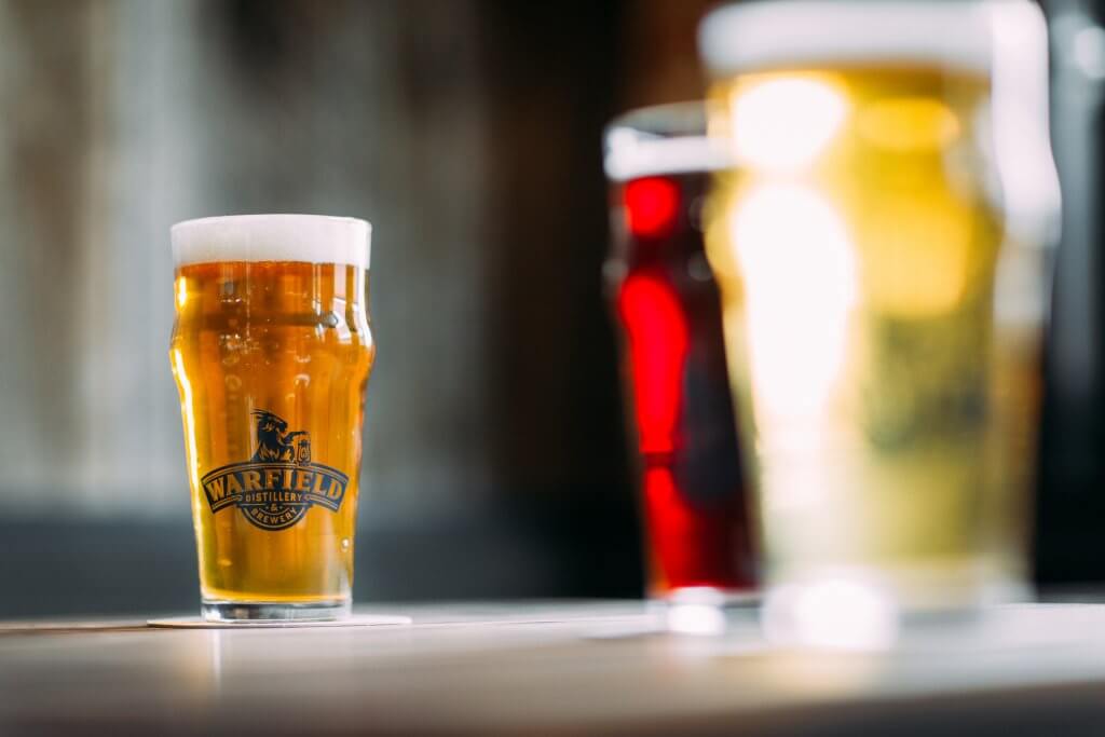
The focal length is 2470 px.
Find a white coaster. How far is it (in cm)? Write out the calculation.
Location: (278, 624)
Edge pixels: (146, 624), (411, 621)
Size in the image = √((411 − 146)² + (624 − 621)²) = 265 px
Physical size ≈ 9.8 cm
Depth = focal length × physical size / size in the image = 2470 × 9.8 / 265 = 91.3 cm
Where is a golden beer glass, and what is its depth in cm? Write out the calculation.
Location: (273, 407)
Edge pixels: (267, 215), (276, 618)
Size in the image = √((276 − 267)² + (618 − 215)²) = 403 px
Physical size ≈ 15.4 cm
Depth = focal length × physical size / size in the image = 2470 × 15.4 / 403 = 94.4 cm
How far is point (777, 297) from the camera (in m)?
0.689
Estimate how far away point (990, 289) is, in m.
0.688
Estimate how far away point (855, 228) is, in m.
0.677
